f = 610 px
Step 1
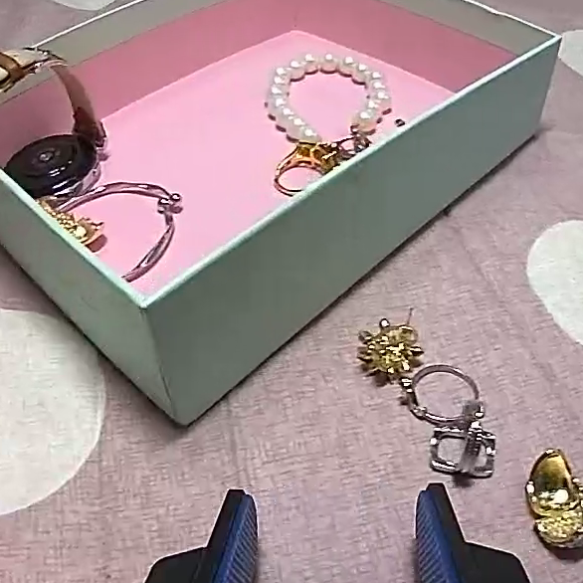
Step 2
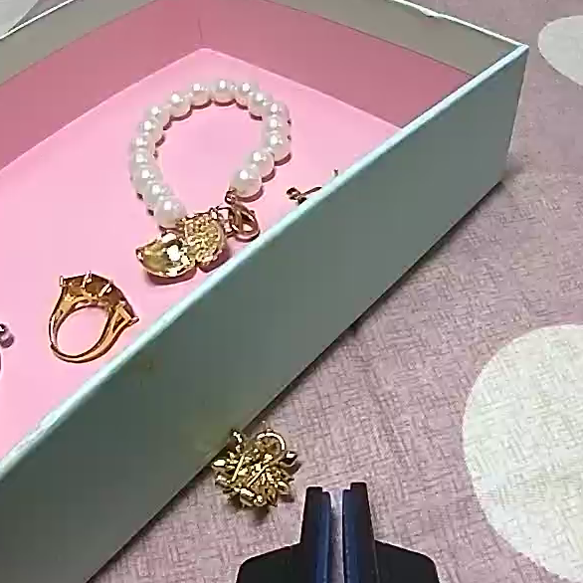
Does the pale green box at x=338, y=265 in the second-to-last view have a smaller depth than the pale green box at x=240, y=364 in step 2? No.
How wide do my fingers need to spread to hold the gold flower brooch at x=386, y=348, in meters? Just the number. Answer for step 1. 0.019
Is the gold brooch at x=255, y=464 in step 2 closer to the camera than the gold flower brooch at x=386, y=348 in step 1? Yes.
